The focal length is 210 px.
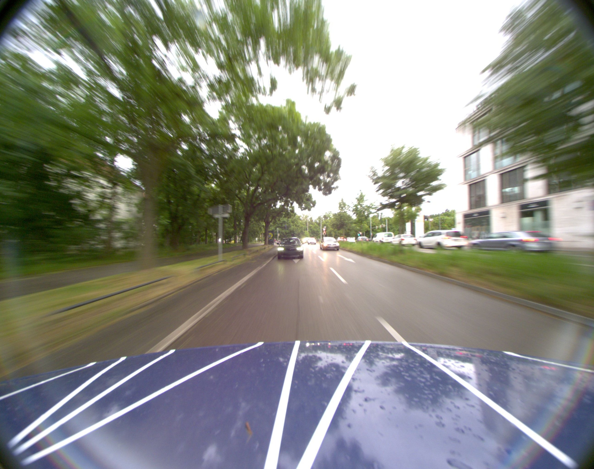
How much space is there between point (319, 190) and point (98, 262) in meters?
15.6

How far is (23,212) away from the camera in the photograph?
378 inches

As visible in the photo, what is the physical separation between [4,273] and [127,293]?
5.61m

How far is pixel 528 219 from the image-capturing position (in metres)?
20.2

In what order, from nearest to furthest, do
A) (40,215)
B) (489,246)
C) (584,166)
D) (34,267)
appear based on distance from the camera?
(584,166) < (34,267) < (40,215) < (489,246)

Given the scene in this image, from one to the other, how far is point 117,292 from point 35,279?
4.63 m

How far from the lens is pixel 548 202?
1842 cm

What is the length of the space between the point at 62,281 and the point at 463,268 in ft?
42.1

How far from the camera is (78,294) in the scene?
496 cm

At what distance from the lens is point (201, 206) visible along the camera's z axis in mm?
18836

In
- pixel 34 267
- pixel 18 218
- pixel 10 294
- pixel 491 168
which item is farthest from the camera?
pixel 491 168

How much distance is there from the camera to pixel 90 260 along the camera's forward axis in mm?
9673

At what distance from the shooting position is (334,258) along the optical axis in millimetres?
14762

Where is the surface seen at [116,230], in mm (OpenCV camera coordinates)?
(-11594, -394, 13294)

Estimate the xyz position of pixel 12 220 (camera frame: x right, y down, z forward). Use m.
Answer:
(-9.40, -0.55, 6.87)

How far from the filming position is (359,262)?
12386 millimetres

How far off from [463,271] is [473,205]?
86.1ft

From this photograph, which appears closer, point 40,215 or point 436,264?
point 436,264

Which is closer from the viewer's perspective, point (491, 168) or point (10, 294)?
point (10, 294)

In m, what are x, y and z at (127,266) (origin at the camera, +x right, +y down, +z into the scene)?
(-8.13, 1.43, 9.91)

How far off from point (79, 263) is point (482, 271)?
15946 mm

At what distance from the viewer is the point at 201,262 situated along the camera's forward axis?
11438 mm

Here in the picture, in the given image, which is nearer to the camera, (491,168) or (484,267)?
(484,267)
